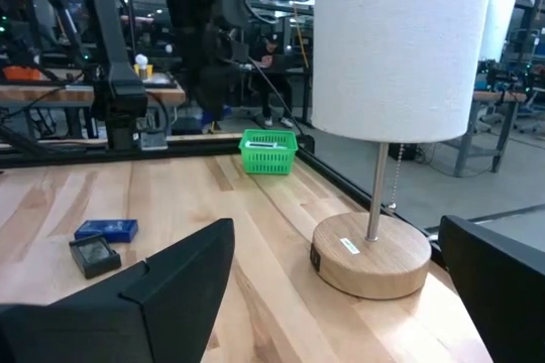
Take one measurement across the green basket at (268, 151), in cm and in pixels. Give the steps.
True span ≈ 10.5 cm
Opposite edges: (240, 152), (295, 152)
Span in the image = 295 − 240 = 55 px
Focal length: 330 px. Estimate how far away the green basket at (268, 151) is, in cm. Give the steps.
Depth = focal length × true span ÷ span in the image = 330 × 10.5 ÷ 55 = 63.0 cm
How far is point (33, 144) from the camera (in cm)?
60.3
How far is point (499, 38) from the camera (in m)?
2.984
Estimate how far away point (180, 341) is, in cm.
7.2
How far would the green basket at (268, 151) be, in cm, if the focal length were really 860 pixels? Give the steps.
Depth = focal length × true span ÷ span in the image = 860 × 10.5 ÷ 55 = 164.2 cm
